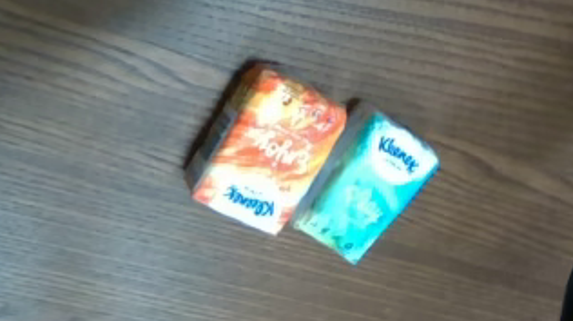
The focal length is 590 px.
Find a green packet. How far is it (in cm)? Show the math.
Pixel: (383, 165)
Endpoints: (327, 245), (403, 128)
Span in pixels = √((403 - 327)² + (245 - 128)²) = 140 px
Physical span ≈ 7.3 cm
Distance from the camera = focal length × physical span / span in pixels = 590 × 7.3 / 140 = 30.8 cm
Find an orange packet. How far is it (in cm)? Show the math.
Pixel: (258, 158)
Endpoints: (225, 215), (303, 84)
Span in pixels = √((303 - 225)² + (215 - 84)²) = 152 px
Physical span ≈ 7.6 cm
Distance from the camera = focal length × physical span / span in pixels = 590 × 7.6 / 152 = 29.5 cm
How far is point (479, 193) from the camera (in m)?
0.354
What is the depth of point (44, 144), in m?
0.294
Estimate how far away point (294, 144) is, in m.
0.288
